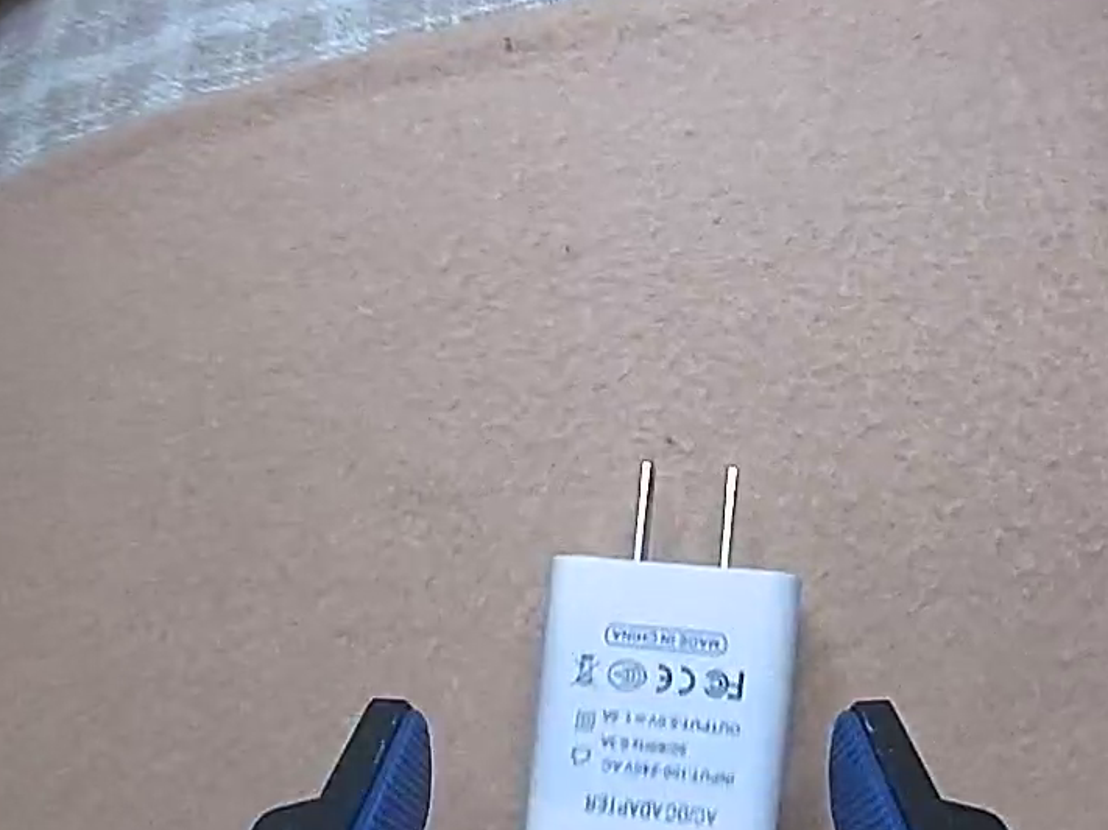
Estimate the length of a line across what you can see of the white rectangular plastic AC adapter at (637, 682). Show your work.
True size ≈ 3.4 cm
Endpoints: (540, 673), (793, 697)
Size in pixels = √((793 − 540)² + (697 − 673)²) = 254 px
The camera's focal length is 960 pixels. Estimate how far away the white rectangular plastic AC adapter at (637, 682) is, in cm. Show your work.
Depth = focal length × true size ÷ size in pixels = 960 × 3.4 ÷ 254 = 12.9 cm
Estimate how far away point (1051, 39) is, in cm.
16.8
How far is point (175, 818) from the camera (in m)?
0.15
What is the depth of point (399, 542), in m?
0.16
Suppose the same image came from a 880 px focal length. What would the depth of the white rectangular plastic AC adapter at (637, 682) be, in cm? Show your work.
Depth = focal length × true size ÷ size in pixels = 880 × 3.4 ÷ 254 = 11.8 cm
